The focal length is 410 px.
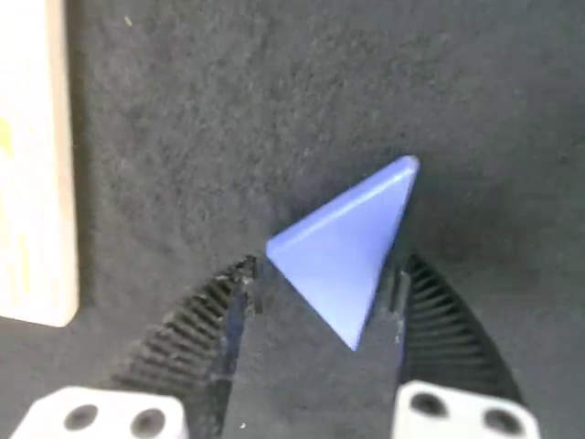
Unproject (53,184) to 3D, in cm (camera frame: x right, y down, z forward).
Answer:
(-6.5, -0.8, 11.6)

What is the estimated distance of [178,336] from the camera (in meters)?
0.096

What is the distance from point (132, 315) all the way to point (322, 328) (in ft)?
0.215

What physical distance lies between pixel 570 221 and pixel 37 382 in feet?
0.638

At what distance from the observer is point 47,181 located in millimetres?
116

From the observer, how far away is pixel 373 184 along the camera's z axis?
4.42 inches

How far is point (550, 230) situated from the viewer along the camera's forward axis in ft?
0.397

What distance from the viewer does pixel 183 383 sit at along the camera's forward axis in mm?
85

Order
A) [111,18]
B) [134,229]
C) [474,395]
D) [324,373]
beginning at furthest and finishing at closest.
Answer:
[324,373] > [134,229] > [111,18] > [474,395]

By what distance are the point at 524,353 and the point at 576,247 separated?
0.144 ft

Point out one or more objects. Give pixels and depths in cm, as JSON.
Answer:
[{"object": "blue triangle", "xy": [343, 241], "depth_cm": 11.7}]

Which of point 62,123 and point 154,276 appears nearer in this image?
point 62,123

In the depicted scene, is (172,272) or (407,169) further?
(172,272)

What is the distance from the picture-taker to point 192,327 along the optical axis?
3.86 inches

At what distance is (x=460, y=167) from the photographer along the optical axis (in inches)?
4.45

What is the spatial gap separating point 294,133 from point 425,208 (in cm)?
4.3

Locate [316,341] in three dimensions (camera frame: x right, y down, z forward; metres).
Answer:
(0.010, 0.045, 0.146)

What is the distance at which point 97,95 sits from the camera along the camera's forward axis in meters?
0.108
